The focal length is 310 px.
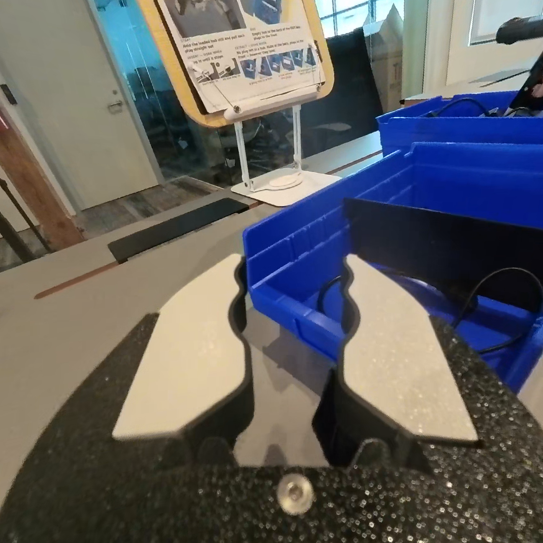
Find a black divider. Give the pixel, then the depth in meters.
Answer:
[453,241], 0.261 meters

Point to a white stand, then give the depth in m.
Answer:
(273, 102), 0.567 m

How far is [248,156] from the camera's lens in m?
3.56

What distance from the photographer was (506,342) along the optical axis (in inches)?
8.96

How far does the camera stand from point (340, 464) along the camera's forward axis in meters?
0.19

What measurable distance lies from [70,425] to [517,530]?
0.272 ft

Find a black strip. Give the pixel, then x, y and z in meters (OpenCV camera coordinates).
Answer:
(178, 234), at (-0.161, -0.065, 0.565)

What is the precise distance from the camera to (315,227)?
12.29 inches

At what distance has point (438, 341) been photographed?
8.0cm

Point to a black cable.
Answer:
(512, 269)

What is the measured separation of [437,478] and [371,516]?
16 millimetres

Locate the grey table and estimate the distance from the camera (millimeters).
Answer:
(23, 349), 367 millimeters

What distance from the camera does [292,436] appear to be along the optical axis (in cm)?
21.2

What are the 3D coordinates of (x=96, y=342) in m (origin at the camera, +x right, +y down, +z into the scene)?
(-0.188, 0.079, 0.349)

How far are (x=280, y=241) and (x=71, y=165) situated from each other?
12.607 feet

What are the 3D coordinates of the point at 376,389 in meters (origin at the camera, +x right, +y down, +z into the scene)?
(0.025, 0.027, 0.069)

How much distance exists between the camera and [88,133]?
11.015 feet

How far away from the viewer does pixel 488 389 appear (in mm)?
67

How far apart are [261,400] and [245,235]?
135mm
